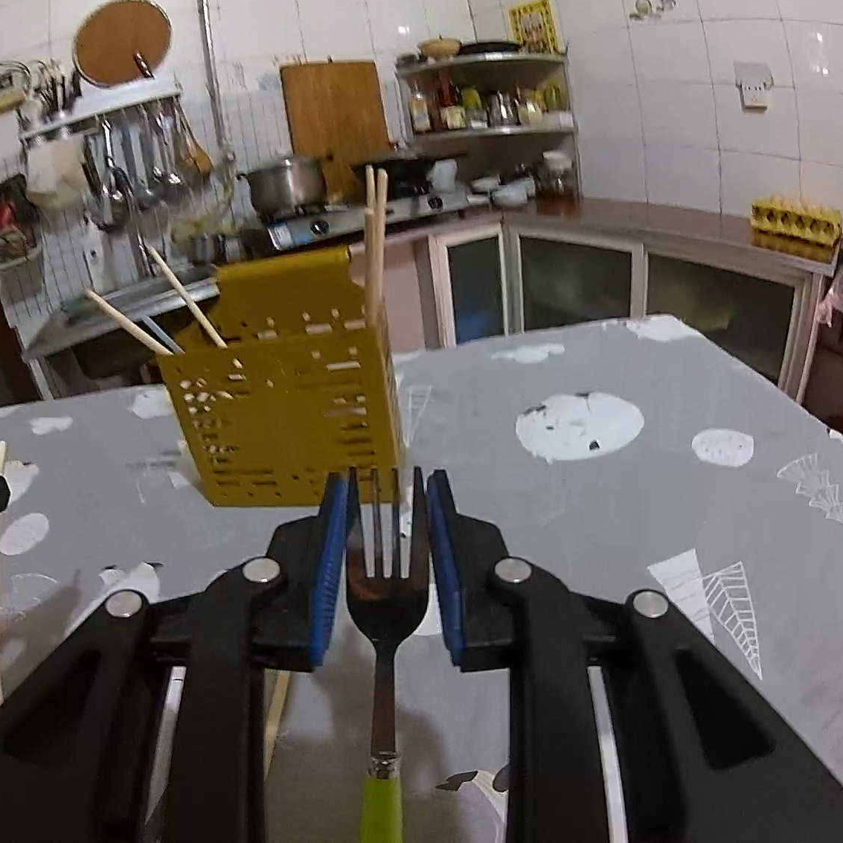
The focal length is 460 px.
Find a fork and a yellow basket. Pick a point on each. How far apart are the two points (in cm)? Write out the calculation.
Fork: at (388, 609), depth ≈ 10.0 cm
Yellow basket: at (297, 401), depth ≈ 28.8 cm
Offset in the image plane ≈ 6.6 cm
Depth offset = 28.8 - 10.0 = 18.8 cm
Distance = √(offset in the image plane² + depth offset²) = √(6.6² + 18.8²) = 19.9 cm
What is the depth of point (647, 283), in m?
1.13
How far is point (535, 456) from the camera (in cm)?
33.2
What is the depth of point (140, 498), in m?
0.34
